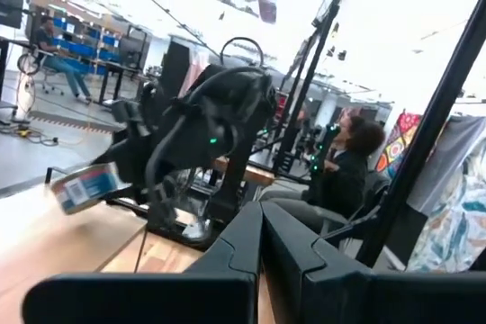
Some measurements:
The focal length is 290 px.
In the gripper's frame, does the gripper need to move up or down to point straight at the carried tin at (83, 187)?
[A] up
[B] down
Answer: B
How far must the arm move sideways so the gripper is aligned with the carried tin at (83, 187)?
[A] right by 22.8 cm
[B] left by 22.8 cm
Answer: B
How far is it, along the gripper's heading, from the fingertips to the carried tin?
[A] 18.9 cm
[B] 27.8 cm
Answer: B
